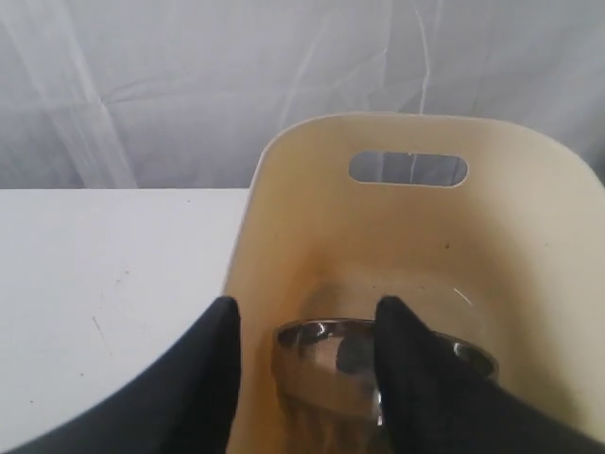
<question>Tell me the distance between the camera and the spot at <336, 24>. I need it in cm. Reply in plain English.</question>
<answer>The camera sees the spot at <336, 24> at a depth of 41.2 cm.</answer>
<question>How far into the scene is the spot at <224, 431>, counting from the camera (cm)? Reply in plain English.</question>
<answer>Along the camera's viewing axis, the spot at <224, 431> is 10.0 cm out.</answer>
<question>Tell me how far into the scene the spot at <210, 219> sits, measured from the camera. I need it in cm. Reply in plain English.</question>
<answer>The depth of the spot at <210, 219> is 44.8 cm.</answer>
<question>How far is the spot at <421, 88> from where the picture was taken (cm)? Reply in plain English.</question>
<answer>The picture puts the spot at <421, 88> at a depth of 45.8 cm.</answer>
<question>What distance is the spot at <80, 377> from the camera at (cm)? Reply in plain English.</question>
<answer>From where the picture was taken, the spot at <80, 377> is about 33.2 cm away.</answer>
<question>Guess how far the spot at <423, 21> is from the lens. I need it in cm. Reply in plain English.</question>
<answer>In this image, the depth of the spot at <423, 21> is roughly 41.2 cm.</answer>
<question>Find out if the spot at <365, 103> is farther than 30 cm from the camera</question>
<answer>yep</answer>
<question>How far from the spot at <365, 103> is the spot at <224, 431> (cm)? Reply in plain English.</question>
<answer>The real-world distance between the spot at <224, 431> and the spot at <365, 103> is approximately 40.7 cm.</answer>
